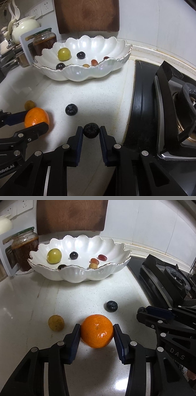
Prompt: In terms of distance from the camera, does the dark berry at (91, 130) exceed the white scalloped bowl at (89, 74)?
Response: No.

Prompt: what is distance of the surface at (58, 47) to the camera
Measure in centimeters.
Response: About 29.9 cm.

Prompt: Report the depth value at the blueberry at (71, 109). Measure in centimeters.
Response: About 15.5 cm.

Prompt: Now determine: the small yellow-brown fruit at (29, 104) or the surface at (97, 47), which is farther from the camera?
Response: The surface at (97, 47).

